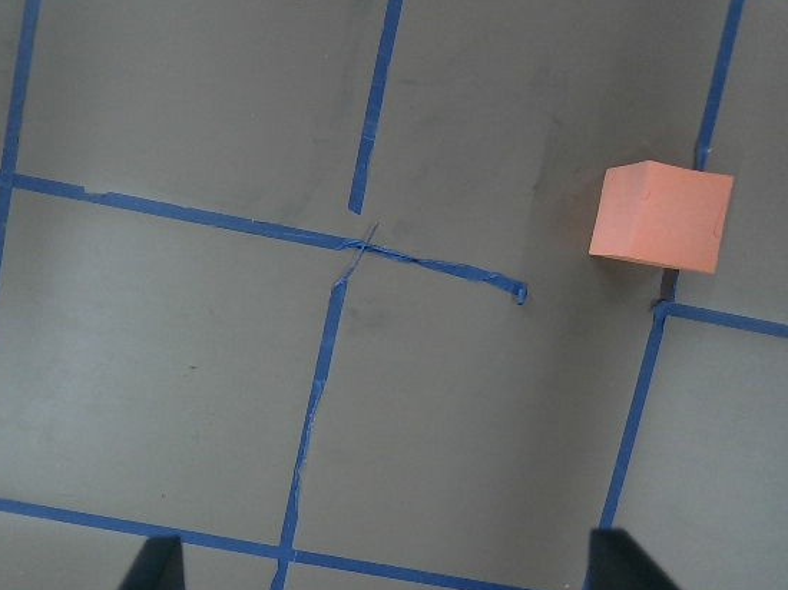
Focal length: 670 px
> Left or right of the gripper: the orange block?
right
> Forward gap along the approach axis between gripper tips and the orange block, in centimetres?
approx. 27.7 centimeters
